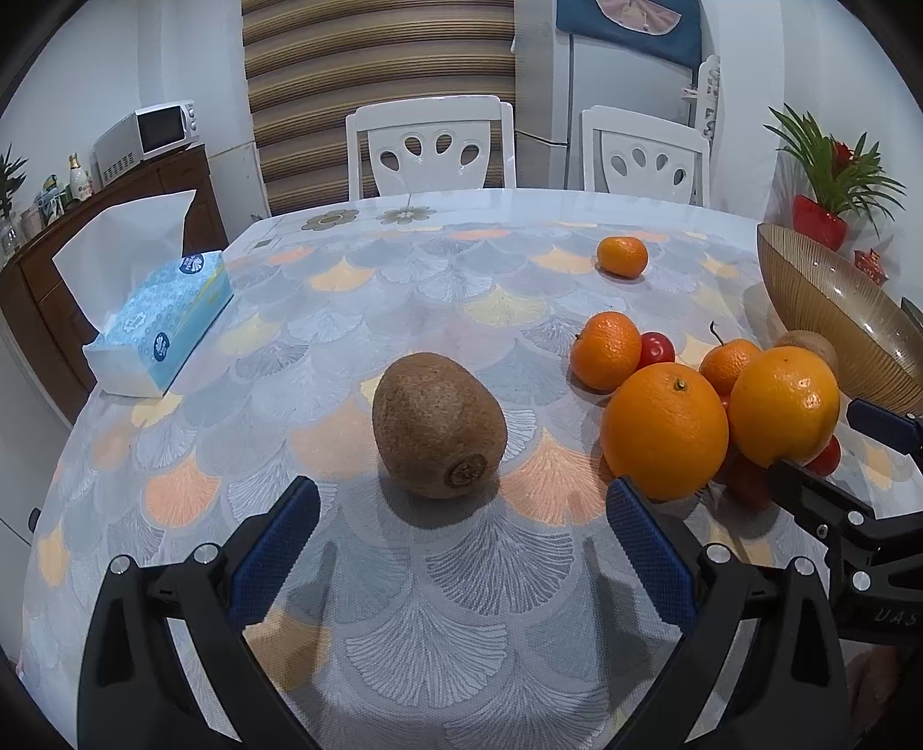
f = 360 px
**Question:** For a two-finger grasp, how wide is the brown kiwi seen at (440, 426), in centimetres?
**Answer:** 4.7 centimetres.

**Question:** What's the distance from my viewpoint to the brown kiwi seen at (440, 426), in centimetres?
**Answer:** 11.5 centimetres.

**Question:** From where this photo was taken, how far away is the blue tissue box seen at (165, 323), in centimetres?
**Answer:** 18.7 centimetres.

